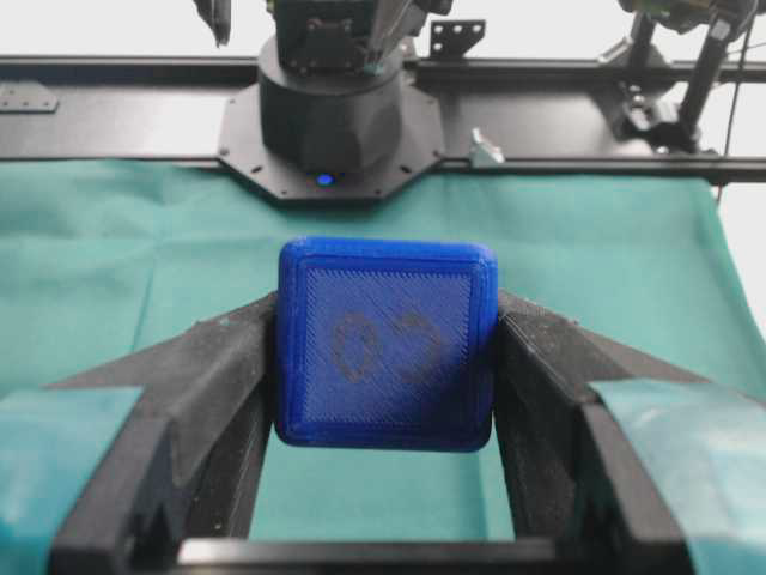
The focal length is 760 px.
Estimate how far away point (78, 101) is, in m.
0.740
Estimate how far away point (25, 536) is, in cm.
8.6
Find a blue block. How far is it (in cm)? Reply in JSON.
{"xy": [387, 322], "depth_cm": 14.7}
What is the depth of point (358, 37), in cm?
59.2
